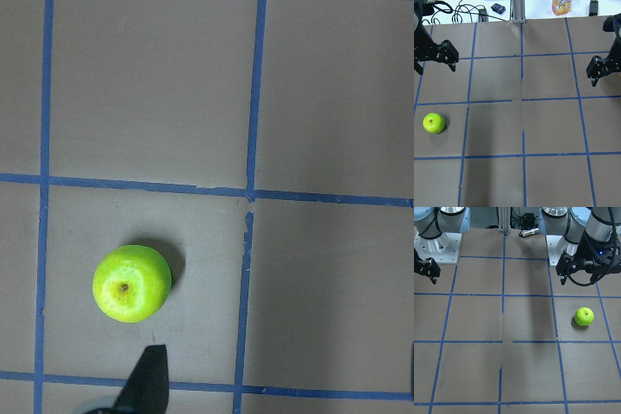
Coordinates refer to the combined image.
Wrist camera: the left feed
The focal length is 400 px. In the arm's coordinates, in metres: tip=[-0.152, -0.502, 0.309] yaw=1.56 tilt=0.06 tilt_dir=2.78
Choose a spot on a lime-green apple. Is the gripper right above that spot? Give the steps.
Lime-green apple: pixel (132, 284)
Going straight down, the gripper lands at: (263, 242)
Gap right in the image ≈ -0.138 m
Gap up in the image ≈ -0.031 m
Image right, in the arm's axes = (cos(yaw), sin(yaw)) = (cos(1.56), sin(1.56)) = (0.011, 1.000)
Image up, in the arm's axes = (-sin(yaw), cos(yaw)) = (-1.000, 0.011)
Move = gap right × image right + gap up × image up = -0.138 × (0.011, 1.000) + (-0.031) × (-1.000, 0.011) = (0.029, -0.138) m
Goal = tip + move = (-0.152, -0.502) + (0.029, -0.138) = (-0.123, -0.640) m
Distance to move = √(0.029² + (-0.138)²) = 0.141 m
Lined up (within 0.02 m)? 0.141 ≥ 0.02, so no
